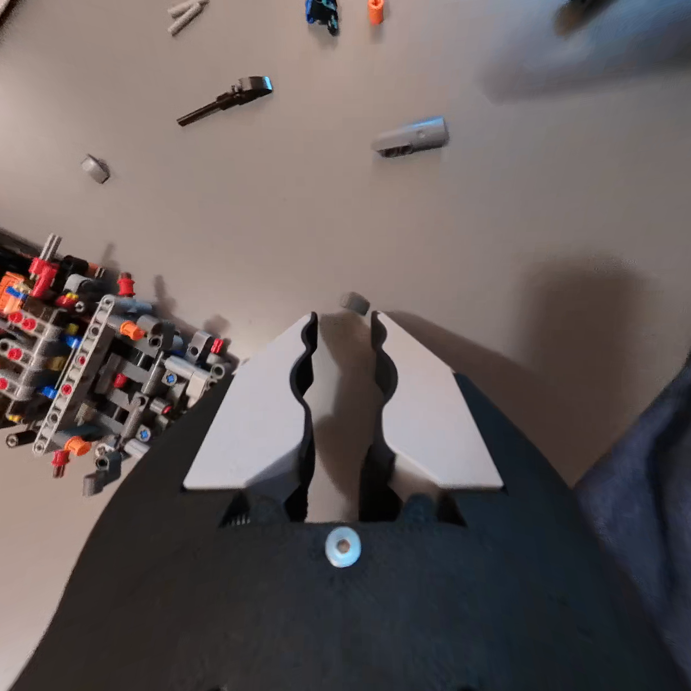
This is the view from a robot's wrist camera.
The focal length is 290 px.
Quick check: how far is the spot at pixel (493, 542) from the spot at pixel (667, 43) in cm? Leave out the unit. -> 24.8
Is the spot at pixel (169, 298) set back farther from the camera than the spot at pixel (493, 542)? (Y/N) -> Y
Depth estimate for the spot at pixel (567, 376), please. [cm] Leave out the unit. -> 14.5
So how far away from us is the spot at pixel (603, 195) in this picture in cm? Leave out the unit. -> 14.6
Report the point-to-point distance between the spot at pixel (169, 298) and the spot at pixel (173, 254). [cm] Leave out the unit. -> 2.6
Range to the spot at pixel (667, 43) in cm? Leave out the unit. -> 14.5
